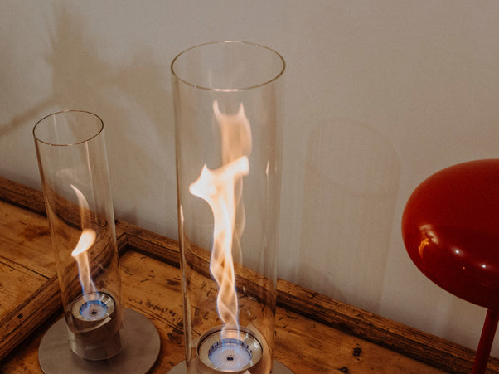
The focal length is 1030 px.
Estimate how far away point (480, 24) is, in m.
1.206
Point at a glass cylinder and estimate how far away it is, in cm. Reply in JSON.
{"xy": [227, 221], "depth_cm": 122.4}
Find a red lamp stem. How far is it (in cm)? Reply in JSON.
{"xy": [478, 370], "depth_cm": 123.3}
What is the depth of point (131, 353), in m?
1.434
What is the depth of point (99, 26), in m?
1.515
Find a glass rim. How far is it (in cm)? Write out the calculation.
Location: (228, 89)
Edges: (171, 68), (284, 64)
Size in the image = sqrt((284 - 171)^2 + (68 - 64)^2) = 113 px
Real size: about 12.4 cm
Distance from the camera = focal length * real size / size in the image = 1030 * 12.4 / 113 = 113.0 cm
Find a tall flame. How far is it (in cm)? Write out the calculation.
Location: (227, 207)
Edges: (224, 333), (240, 104)
Size in the image = sqrt((240 - 224)^2 + (333 - 104)^2) = 230 px
Real size: about 26.8 cm
Distance from the camera = focal length * real size / size in the image = 1030 * 26.8 / 230 = 120.0 cm
